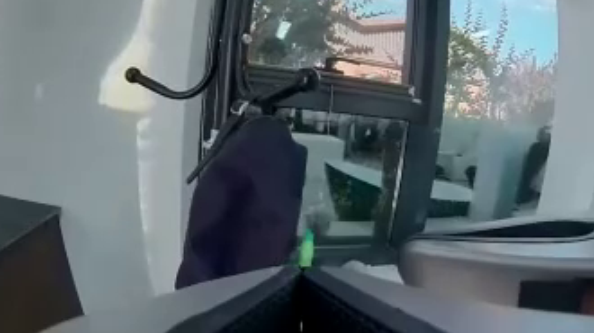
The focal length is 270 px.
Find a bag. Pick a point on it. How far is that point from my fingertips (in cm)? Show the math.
Where the fingertips would meet: pixel (312, 264), depth ≈ 11.0 cm
Bag: pixel (243, 206), depth ≈ 21.9 cm
Ahead = object depth - fingertip depth = 21.9 - 11.0 = 10.9 cm
Right of the fingertips ≈ -4.9 cm
Down from the fingertips ≈ 0.2 cm
Total distance = √(ahead² + right² + down²) = √(10.9² + (-4.9)² + 0.2²) = 12.0 cm
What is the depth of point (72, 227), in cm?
51.8
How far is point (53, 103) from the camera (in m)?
0.479
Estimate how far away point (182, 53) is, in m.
0.521
